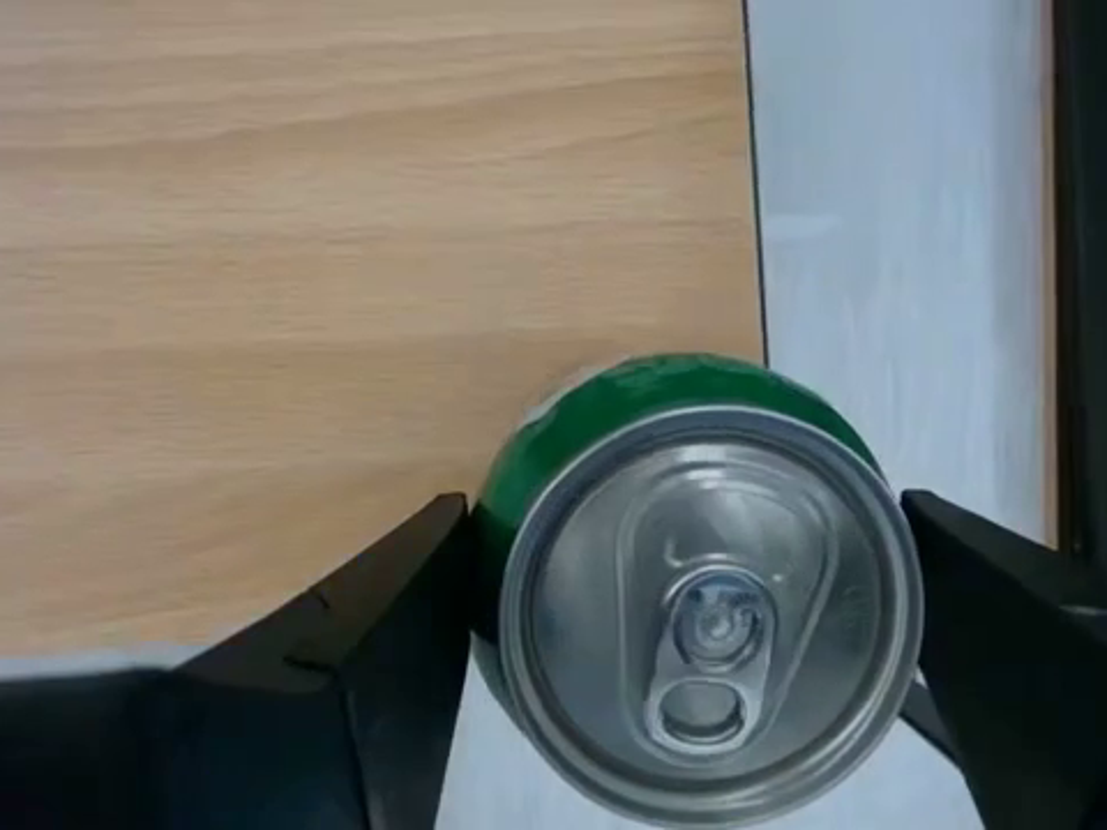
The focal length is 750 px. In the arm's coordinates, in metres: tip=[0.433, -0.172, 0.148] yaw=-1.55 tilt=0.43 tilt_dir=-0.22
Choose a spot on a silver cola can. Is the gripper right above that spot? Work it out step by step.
Silver cola can: pixel (699, 591)
Where the gripper would land: (679, 538)
Offset right in the image ~ -0.004 m
Offset up in the image ~ -0.002 m
Image right, in the arm's axes = (cos(yaw), sin(yaw)) = (cos(-1.55), sin(-1.55)) = (0.021, -1.000)
Image up, in the arm's axes = (-sin(yaw), cos(yaw)) = (1.000, 0.021)
Move = offset right * image right + offset up * image up = -0.004 * (0.021, -1.000) + (-0.002) * (1.000, 0.021) = (-0.002, 0.004) m
New position = tip + move = (0.433, -0.172) + (-0.002, 0.004) = (0.431, -0.168) m
Distance to move = sqrt((-0.002)**2 + 0.004**2) = 0.004 m
Lined up (within 0.02 m)? 0.004 < 0.02, so yes
